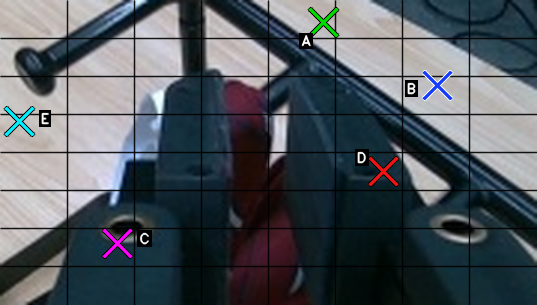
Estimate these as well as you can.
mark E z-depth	37.0 centimetres
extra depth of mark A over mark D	36.6 centimetres
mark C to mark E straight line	33.1 centimetres
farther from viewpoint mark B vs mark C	mark B
